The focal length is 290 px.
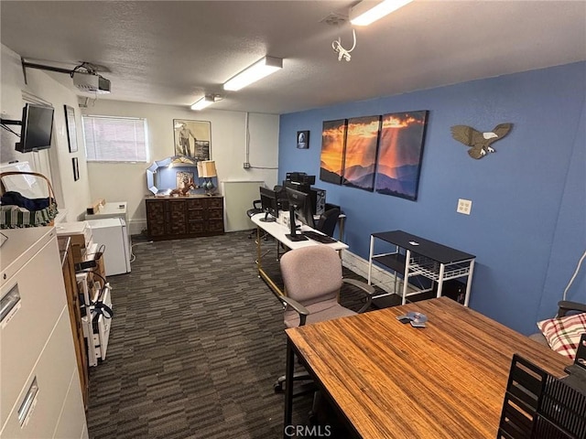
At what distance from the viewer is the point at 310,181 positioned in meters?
4.43

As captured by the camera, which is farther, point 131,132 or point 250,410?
point 131,132

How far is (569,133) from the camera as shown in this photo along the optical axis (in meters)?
2.13

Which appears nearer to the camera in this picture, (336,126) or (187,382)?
(187,382)

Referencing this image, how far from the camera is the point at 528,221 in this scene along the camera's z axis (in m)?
2.38

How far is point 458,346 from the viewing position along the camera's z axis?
1.50 metres

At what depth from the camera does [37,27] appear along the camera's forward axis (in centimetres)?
181

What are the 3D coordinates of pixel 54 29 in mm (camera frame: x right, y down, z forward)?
(-1481, -1179, 1830)

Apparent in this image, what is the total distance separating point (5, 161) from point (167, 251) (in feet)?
9.82

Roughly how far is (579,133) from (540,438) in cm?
234

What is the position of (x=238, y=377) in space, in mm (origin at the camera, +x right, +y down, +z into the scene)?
(-423, 1225, 2287)

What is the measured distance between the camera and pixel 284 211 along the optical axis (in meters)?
3.64

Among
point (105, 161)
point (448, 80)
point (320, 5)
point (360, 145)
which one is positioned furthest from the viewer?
point (105, 161)

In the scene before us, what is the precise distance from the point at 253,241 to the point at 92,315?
3288 millimetres

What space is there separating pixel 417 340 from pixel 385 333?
0.51ft

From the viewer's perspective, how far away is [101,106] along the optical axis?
498 cm

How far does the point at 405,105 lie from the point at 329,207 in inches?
68.8

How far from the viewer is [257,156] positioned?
20.9 ft

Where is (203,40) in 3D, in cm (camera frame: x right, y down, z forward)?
(-59, -117, 193)

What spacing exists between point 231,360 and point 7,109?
254cm

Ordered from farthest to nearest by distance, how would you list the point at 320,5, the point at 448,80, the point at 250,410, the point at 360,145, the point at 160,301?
the point at 360,145
the point at 160,301
the point at 448,80
the point at 250,410
the point at 320,5

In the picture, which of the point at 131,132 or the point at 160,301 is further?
the point at 131,132

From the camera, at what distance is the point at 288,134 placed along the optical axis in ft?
19.8
